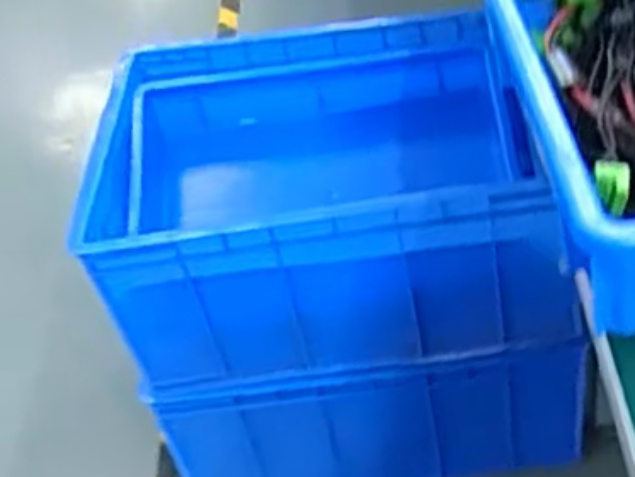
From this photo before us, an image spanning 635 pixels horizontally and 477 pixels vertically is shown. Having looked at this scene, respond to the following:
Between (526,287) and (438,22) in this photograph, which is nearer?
(526,287)

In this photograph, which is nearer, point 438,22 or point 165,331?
point 165,331

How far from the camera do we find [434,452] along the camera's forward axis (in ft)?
4.17

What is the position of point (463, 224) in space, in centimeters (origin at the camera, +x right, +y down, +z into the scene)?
(15.0, -1.5, 105.1)

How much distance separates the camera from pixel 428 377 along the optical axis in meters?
1.18

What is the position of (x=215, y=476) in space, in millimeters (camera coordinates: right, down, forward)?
(-129, 303, 1330)

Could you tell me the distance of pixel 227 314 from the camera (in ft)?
3.66

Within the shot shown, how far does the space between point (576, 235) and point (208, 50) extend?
0.96 m

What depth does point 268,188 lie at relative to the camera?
129.6 cm

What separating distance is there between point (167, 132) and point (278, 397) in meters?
0.34

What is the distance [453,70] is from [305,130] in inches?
7.73

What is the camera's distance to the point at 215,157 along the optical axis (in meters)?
1.29

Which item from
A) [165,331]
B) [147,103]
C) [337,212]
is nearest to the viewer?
[337,212]

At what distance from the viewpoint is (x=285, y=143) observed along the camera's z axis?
4.307 ft

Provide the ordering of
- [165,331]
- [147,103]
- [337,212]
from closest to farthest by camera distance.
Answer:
[337,212] → [165,331] → [147,103]

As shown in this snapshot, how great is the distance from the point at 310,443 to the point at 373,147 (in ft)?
1.24

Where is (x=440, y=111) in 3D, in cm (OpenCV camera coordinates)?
(15.3, -15.8, 128.5)

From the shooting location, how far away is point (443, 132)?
1.30 meters

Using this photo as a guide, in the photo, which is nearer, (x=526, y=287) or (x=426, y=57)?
(x=526, y=287)

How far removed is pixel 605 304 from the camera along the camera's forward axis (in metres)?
0.45

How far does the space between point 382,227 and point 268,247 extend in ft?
0.38

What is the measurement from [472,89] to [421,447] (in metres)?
0.45

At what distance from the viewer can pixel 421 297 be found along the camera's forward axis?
1.11 metres
